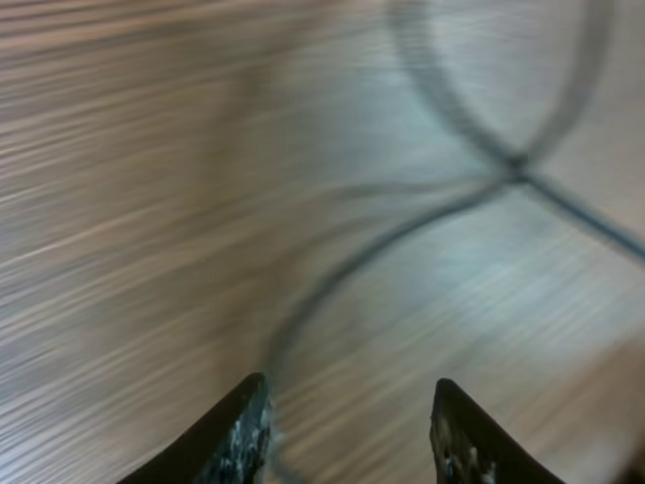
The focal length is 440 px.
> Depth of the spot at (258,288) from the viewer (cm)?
Maybe 14.8 centimeters.
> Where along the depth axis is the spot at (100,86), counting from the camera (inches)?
I'd estimate 4.7 inches.
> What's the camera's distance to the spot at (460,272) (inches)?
7.5 inches or so.
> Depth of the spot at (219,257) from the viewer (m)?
About 0.141 meters.
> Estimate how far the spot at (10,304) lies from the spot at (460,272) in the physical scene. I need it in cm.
Roughly 15.9 centimeters.
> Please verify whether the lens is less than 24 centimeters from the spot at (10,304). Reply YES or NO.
YES
